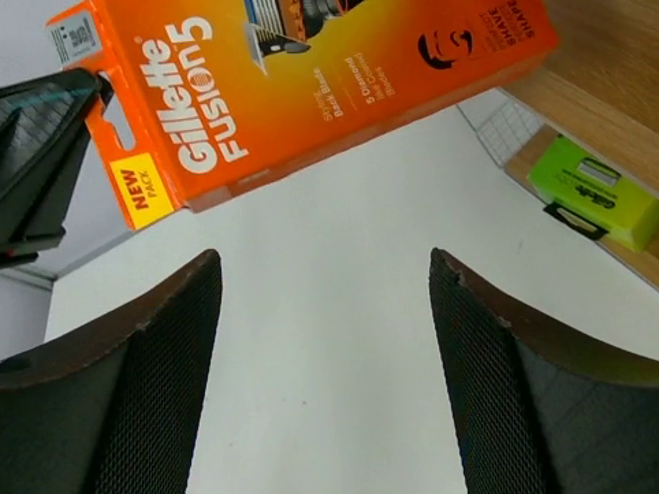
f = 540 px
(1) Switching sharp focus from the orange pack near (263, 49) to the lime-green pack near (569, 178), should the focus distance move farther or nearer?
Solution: farther
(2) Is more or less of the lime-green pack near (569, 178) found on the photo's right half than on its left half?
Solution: more
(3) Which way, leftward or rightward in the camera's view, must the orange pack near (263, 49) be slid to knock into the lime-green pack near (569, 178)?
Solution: rightward
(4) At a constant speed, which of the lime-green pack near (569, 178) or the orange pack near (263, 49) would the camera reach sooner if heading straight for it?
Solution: the orange pack
